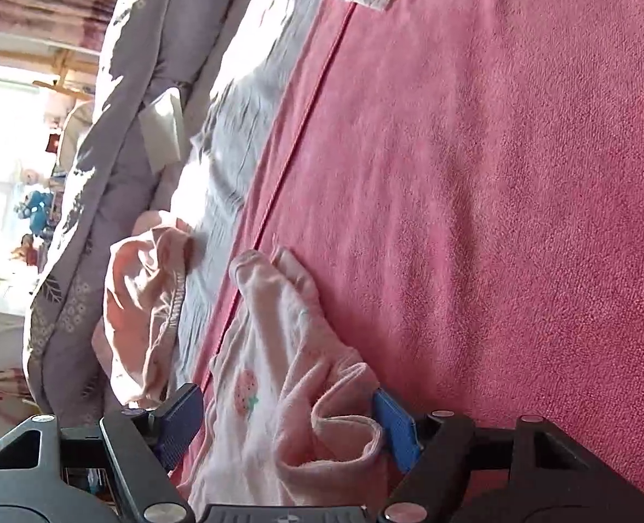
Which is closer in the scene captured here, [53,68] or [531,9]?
[531,9]

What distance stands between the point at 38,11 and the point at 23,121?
41.27 inches

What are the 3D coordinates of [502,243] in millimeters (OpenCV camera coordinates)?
(74, -8, 157)

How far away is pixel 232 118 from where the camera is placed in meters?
0.513

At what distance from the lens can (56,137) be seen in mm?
1880

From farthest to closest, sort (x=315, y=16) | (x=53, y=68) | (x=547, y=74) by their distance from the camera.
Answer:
1. (x=53, y=68)
2. (x=315, y=16)
3. (x=547, y=74)

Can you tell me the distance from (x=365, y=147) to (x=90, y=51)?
2039mm

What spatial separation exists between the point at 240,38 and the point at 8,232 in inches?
107.80

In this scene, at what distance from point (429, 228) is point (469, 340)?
0.060 m

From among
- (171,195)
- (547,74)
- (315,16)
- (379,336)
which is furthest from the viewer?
(171,195)

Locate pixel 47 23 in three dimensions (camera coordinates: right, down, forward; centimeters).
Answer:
(-133.2, -125.3, 146.2)

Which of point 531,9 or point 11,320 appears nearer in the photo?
point 531,9

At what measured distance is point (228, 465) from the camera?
0.264m

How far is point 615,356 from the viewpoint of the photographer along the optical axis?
0.106 meters

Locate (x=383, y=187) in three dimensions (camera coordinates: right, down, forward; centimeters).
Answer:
(3.5, -4.3, 23.2)

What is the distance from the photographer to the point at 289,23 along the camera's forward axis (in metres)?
0.443

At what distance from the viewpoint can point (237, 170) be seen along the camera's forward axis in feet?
1.486

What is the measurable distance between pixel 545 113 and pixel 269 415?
0.222m

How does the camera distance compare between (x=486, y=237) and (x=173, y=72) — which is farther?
(x=173, y=72)

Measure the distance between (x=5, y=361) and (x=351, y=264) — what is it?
2.541m

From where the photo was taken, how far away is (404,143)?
22.4cm

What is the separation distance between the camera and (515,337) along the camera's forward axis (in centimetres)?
14.2

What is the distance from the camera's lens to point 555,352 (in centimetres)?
12.6
